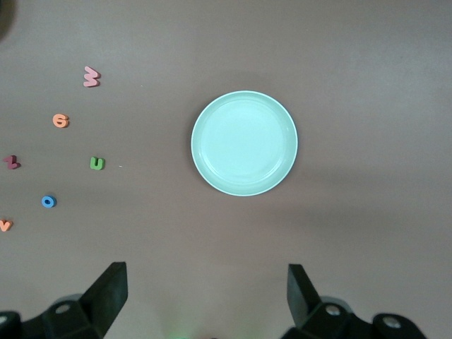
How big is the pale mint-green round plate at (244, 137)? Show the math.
Real size ≈ 19.7 cm
Edge pixels: (191, 143), (297, 143)
Apparent size = 297 - 191 = 106 px
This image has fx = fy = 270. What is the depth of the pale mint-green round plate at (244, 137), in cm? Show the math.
Distance from the camera = focal length × real size / apparent size = 270 × 19.7 / 106 = 50.2 cm
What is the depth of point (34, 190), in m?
0.560
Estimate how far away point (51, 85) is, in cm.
50.8
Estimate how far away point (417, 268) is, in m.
0.596
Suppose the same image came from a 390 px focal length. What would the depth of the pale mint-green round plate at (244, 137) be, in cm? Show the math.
Distance from the camera = focal length × real size / apparent size = 390 × 19.7 / 106 = 72.5 cm
